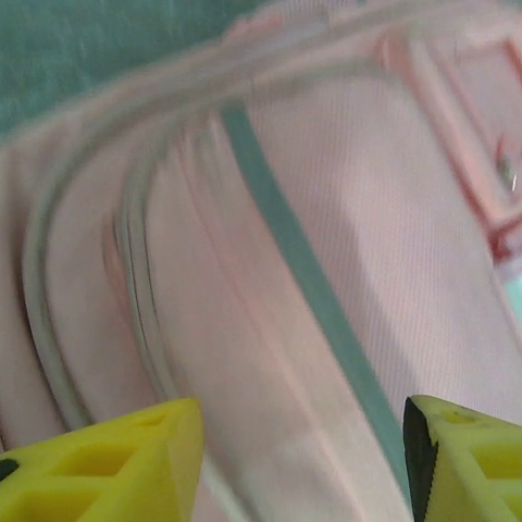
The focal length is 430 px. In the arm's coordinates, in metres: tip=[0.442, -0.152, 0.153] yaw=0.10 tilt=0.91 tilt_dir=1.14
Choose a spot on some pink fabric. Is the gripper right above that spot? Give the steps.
Pink fabric: at (388, 250)
Where the gripper would land: (235, 414)
Gap right in the picture: about 0.059 m
Gap up in the picture: about 0.057 m
Picture right, in the arm's axes = (cos(yaw), sin(yaw)) = (cos(0.10), sin(0.10)) = (0.995, 0.100)
Picture up, in the arm's axes = (-sin(yaw), cos(yaw)) = (-0.100, 0.995)
Move = gap right * picture right + gap up * picture up = 0.059 * (0.995, 0.100) + 0.057 * (-0.100, 0.995) = (0.053, 0.063) m
New position = tip + move = (0.442, -0.152) + (0.053, 0.063) = (0.495, -0.089) m
Distance to move = sqrt(0.053^2 + 0.063^2) = 0.082 m
Lined up (within 0.02 m)? 0.082 >= 0.02, so no
